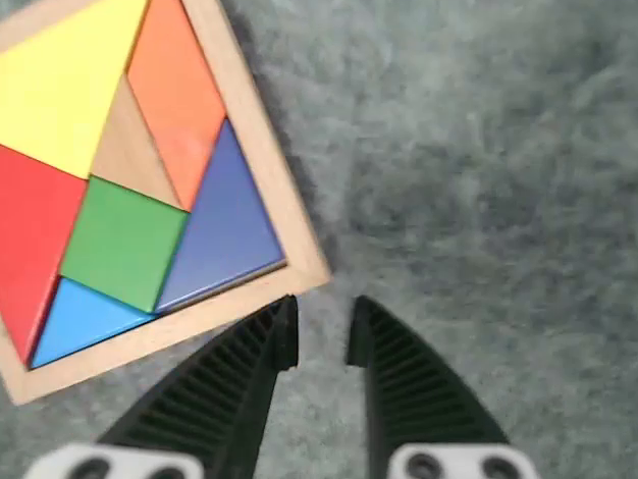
Distance, the surface at column 182, row 446 to the surface at column 73, row 401?
1: 0.081 metres
2: 0.124 metres
3: 0.192 metres
Answer: 2
Estimate how far the surface at column 80, row 394 lies from the surface at column 138, row 181 in the physical scene.
1: 0.156 metres
2: 0.088 metres
Answer: 2
what is distance of the surface at column 80, row 394 to the camera
1: 0.177 metres
2: 0.088 metres
Answer: 1
Guess how far the surface at column 613, row 396 is from the lens.
1: 0.147 metres
2: 0.078 metres
Answer: 1
